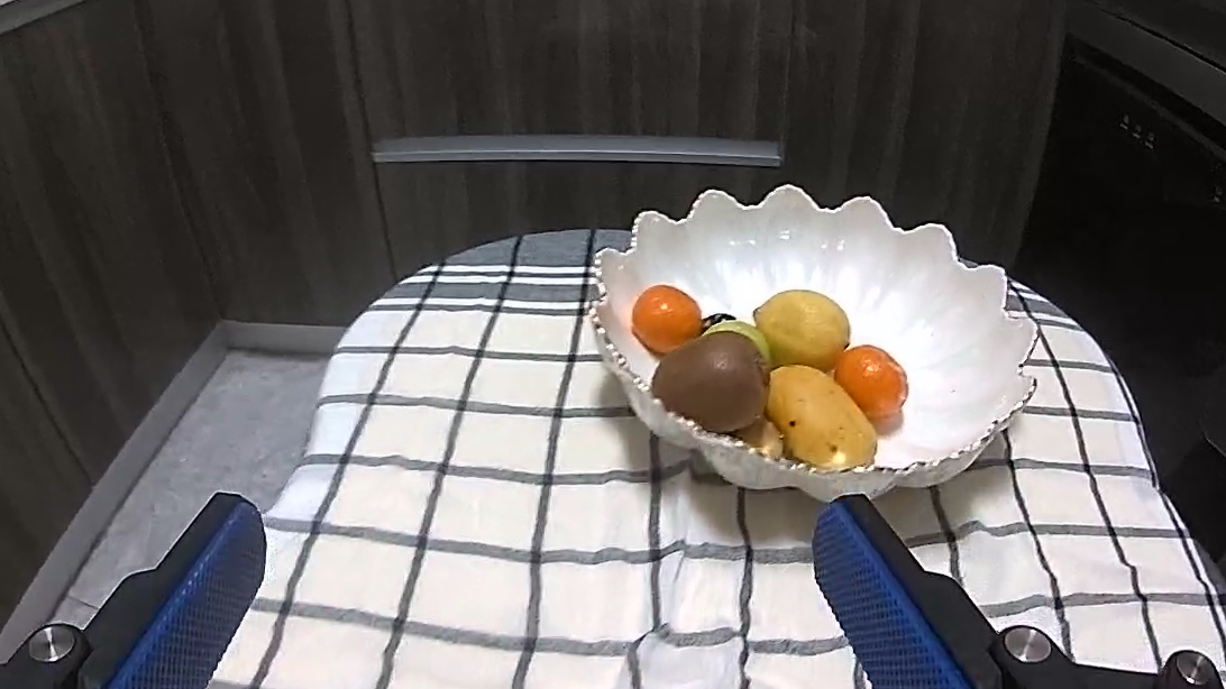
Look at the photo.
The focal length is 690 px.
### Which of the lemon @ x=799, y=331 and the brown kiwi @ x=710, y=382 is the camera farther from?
The lemon.

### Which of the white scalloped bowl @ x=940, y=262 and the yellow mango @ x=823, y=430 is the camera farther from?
The white scalloped bowl.

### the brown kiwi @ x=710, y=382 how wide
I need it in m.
0.056m.

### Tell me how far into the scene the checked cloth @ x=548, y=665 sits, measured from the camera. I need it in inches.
11.2in.

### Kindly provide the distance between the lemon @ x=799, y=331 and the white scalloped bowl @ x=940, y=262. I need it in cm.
14.9cm.

